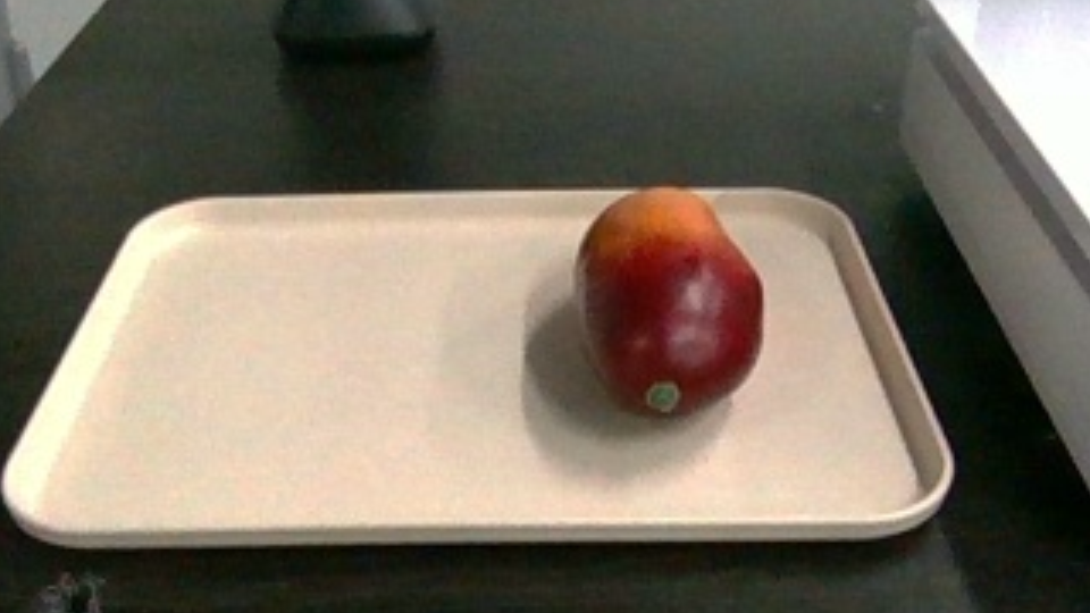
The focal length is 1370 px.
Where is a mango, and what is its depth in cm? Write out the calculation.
Location: (669, 304)
Endpoints: (583, 319), (759, 282)
Size in the image = √((759 − 583)² + (319 − 282)²) = 180 px
True size ≈ 6.1 cm
Distance from the camera = focal length × true size / size in the image = 1370 × 6.1 / 180 = 46.4 cm
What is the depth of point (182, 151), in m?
0.679
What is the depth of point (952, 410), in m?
0.470
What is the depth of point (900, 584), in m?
0.400
